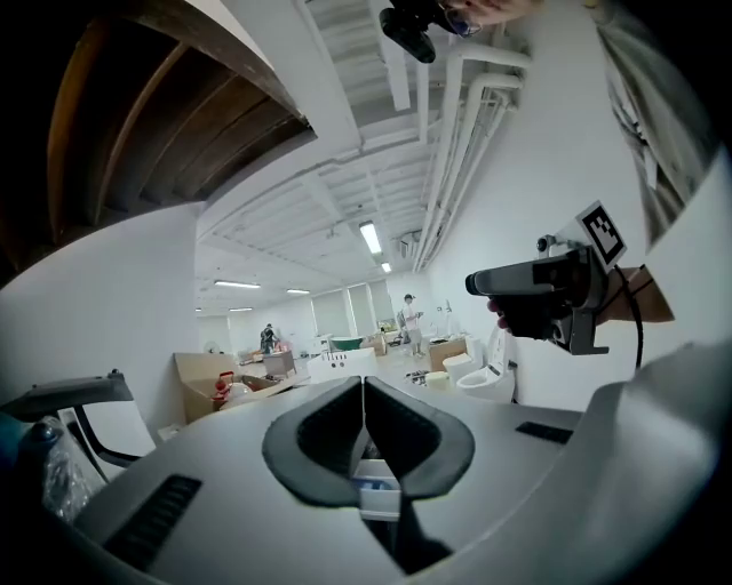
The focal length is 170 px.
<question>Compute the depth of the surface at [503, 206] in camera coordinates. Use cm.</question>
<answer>122.6 cm</answer>
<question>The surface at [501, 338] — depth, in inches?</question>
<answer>65.0 in</answer>
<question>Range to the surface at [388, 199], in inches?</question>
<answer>87.4 in</answer>
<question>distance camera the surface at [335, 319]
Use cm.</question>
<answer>481.6 cm</answer>
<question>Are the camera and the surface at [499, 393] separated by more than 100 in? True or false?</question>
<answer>False</answer>
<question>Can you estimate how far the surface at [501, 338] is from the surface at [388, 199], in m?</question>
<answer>2.296 m</answer>
